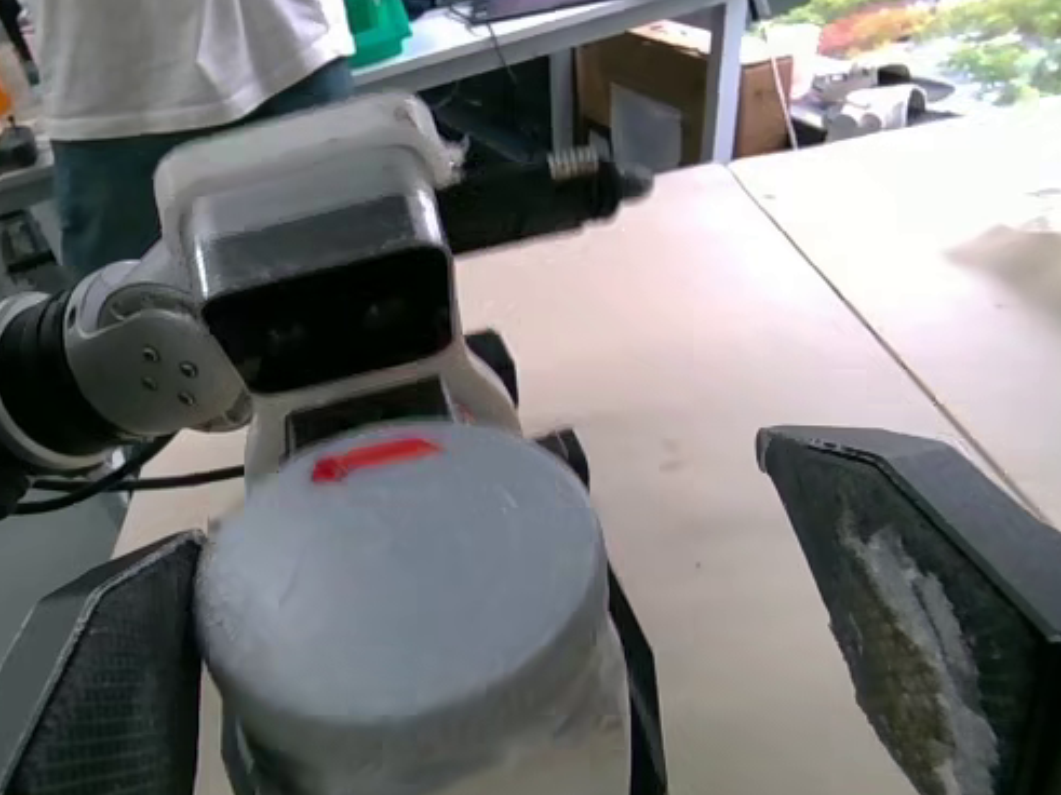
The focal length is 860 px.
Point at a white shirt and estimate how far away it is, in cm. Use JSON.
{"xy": [184, 42], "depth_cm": 91.4}
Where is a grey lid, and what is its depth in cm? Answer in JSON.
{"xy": [400, 584], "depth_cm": 9.2}
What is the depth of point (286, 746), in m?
0.09
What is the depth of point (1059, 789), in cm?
6.1
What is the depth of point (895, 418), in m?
0.38
